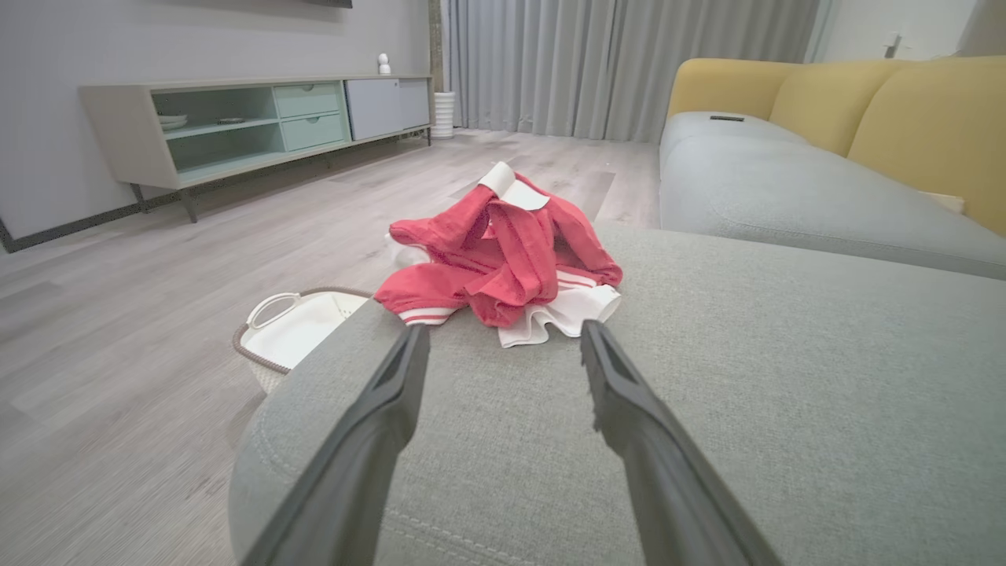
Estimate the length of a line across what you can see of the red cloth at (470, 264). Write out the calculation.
Real size ≈ 19.4 cm
Edge pixels: (377, 300), (587, 220)
Size in the image = √((587 - 377)² + (300 - 220)²) = 225 px
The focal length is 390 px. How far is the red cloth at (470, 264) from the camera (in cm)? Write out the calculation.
Distance = focal length × real size / size in the image = 390 × 19.4 / 225 = 33.6 cm
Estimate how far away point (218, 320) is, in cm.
96.5
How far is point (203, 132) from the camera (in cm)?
150.0
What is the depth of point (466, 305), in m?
0.333
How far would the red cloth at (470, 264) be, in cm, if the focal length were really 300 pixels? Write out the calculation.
Distance = focal length × real size / size in the image = 300 × 19.4 / 225 = 25.9 cm
